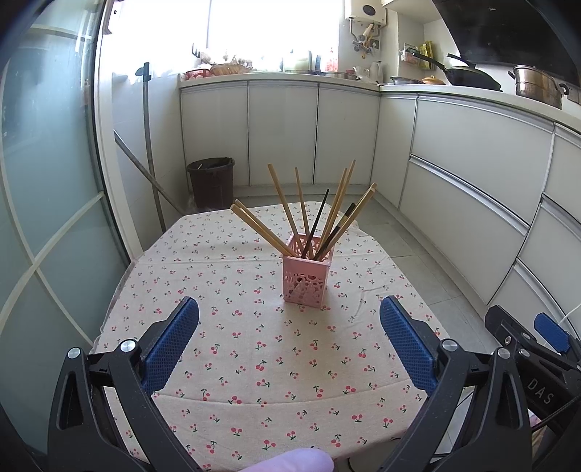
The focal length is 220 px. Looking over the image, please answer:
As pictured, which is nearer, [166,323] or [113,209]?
[166,323]

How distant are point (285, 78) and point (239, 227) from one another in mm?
968

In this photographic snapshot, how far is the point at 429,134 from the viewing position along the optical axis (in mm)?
799

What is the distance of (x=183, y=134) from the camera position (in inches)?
44.09

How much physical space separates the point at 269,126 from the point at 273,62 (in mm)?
794

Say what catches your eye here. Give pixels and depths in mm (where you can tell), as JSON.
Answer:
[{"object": "dark bin", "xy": [211, 182], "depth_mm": 1034}, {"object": "glass door", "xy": [44, 182]}, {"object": "pink perforated holder", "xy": [307, 278], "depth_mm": 346}, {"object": "cherry-print tablecloth", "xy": [236, 363], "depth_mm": 279}, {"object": "leaning pole", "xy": [147, 145], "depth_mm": 600}]

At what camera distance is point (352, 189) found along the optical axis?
1483 mm

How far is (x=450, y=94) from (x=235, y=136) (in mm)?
1130

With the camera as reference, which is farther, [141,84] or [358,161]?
[358,161]

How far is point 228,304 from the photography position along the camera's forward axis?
0.376 m

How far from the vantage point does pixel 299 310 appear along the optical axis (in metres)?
0.370

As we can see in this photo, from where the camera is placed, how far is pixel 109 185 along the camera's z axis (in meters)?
0.378

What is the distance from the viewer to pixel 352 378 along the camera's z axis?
0.261 meters

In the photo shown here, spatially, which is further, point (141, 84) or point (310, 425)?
point (141, 84)

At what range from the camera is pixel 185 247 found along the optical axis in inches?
20.15

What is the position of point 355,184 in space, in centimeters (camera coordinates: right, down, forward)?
(44.8, -35.8, 146.5)

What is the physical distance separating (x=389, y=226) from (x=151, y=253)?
112.9 centimetres

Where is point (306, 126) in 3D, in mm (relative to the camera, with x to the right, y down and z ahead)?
(96, -652, 1208)
